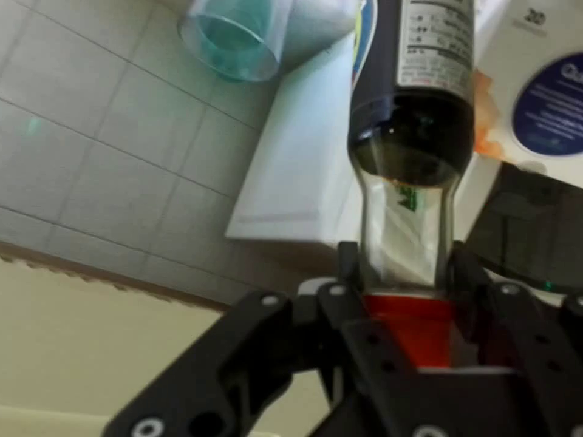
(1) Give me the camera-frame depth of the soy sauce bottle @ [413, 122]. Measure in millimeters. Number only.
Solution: 146
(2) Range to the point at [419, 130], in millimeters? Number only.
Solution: 146
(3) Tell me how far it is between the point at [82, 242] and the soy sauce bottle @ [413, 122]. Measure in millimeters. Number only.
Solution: 482
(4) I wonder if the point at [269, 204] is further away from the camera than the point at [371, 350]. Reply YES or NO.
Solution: YES
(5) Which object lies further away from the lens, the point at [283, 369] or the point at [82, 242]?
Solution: point at [82, 242]
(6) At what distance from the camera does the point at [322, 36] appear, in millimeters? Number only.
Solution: 534
